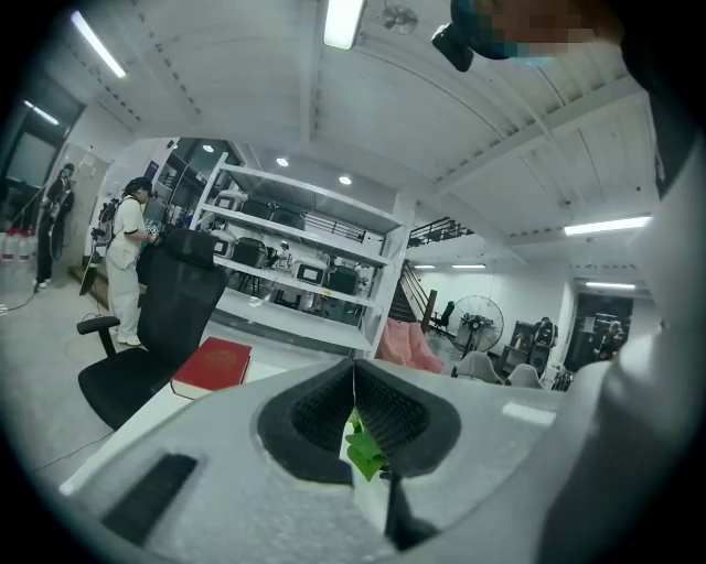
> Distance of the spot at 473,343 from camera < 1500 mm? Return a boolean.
False
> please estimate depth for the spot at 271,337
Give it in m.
About 1.983 m.
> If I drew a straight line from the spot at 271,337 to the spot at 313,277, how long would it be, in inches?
Estimated: 44.5 in.
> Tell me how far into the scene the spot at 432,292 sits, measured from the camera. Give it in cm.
Looks like 465.5 cm.
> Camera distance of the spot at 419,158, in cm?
Looks like 189.8 cm.
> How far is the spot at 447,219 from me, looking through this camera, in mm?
I'd say 5385 mm.
